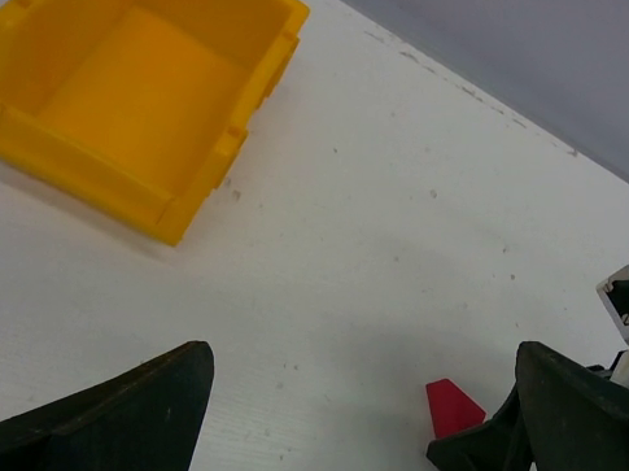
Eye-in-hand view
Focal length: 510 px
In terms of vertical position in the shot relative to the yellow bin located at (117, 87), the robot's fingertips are further down.
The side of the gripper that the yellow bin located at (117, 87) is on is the left.
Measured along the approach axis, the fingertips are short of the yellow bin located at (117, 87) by 246 mm.
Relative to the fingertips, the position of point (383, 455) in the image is lower.
